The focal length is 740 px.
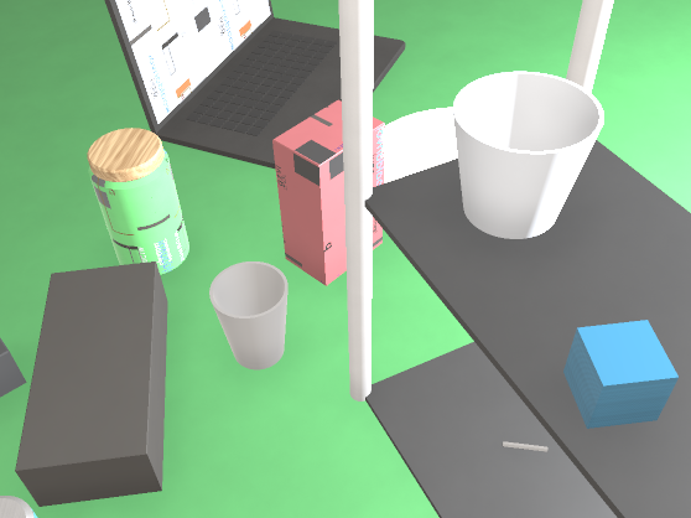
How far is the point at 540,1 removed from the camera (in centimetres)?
126.1

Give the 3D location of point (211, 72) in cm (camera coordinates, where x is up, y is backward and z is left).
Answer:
(27.1, -109.1, 19.6)

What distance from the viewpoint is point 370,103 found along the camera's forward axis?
18.82 inches

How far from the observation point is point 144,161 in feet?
2.39

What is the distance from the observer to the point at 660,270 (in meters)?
0.47

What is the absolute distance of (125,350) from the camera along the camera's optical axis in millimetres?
667

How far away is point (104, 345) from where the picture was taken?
67.2 centimetres

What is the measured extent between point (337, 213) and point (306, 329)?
0.12 metres

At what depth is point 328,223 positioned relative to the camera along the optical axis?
75.0 centimetres

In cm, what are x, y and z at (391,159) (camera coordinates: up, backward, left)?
(12.5, -95.0, -5.8)

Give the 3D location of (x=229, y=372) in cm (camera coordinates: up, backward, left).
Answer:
(-11.1, -72.4, 11.4)

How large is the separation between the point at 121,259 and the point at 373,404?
32.6cm

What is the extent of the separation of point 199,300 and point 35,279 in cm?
19.5

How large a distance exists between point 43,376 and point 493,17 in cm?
91.1

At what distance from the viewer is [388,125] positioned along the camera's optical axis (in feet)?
3.24

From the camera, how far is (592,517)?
1.982 feet
